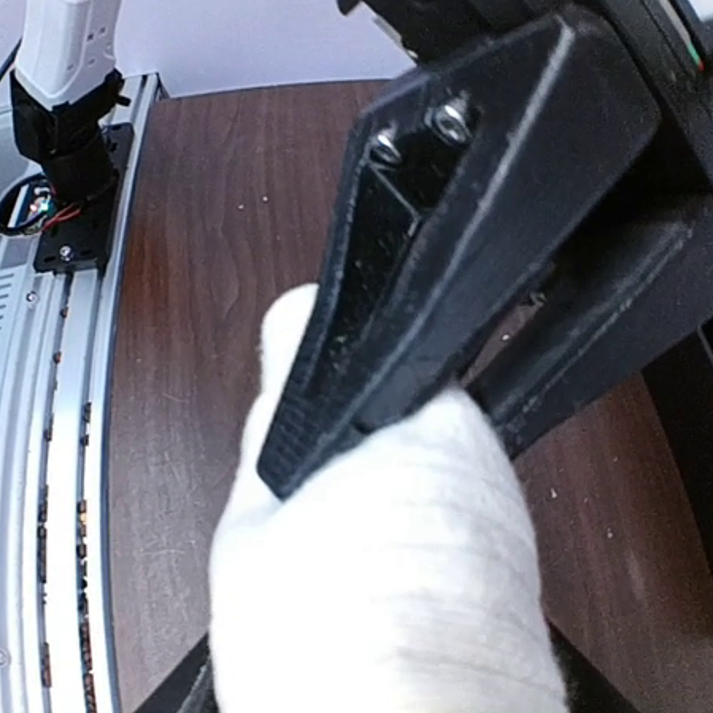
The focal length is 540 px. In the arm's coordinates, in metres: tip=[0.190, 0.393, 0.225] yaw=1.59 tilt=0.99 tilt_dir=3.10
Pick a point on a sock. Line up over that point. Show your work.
Sock: pixel (383, 599)
Spot straight below the gripper: (381, 646)
Offset right in the image ≈ -0.004 m
Offset up in the image ≈ 0.004 m
Image right, in the arm's axes = (cos(yaw), sin(yaw)) = (cos(1.59), sin(1.59)) = (-0.019, 1.000)
Image up, in the arm's axes = (-sin(yaw), cos(yaw)) = (-1.000, -0.019)
Move = offset right * image right + offset up * image up = -0.004 * (-0.019, 1.000) + 0.004 * (-1.000, -0.019) = (-0.004, -0.004) m
New position = tip + move = (0.190, 0.393) + (-0.004, -0.004) = (0.186, 0.389) m
Distance to move = sqrt((-0.004)^2 + (-0.004)^2) = 0.006 m
Lined up already (within 0.02 m)? 0.006 < 0.02, so yes
